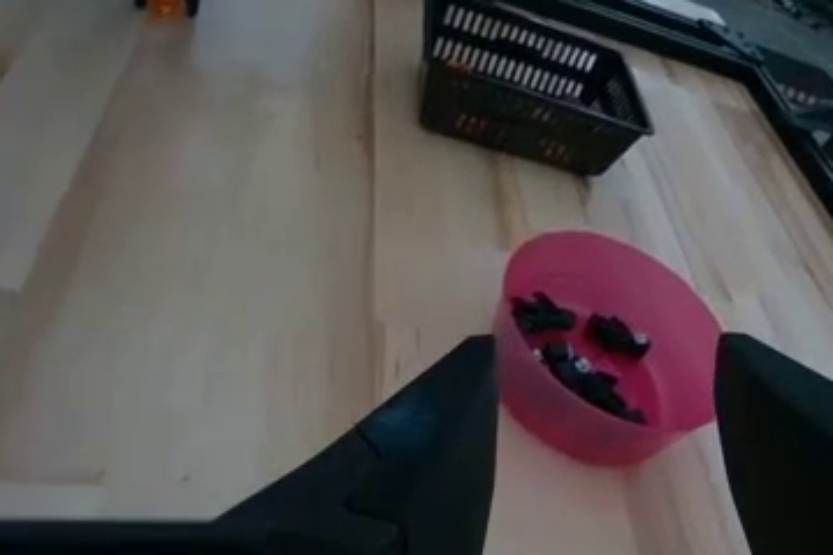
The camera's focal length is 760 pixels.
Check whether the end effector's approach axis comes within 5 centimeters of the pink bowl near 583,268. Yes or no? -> No.
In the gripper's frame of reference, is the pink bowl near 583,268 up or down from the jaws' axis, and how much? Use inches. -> Down: 4.0 inches.
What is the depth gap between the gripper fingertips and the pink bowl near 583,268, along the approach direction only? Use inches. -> 10.6 inches.
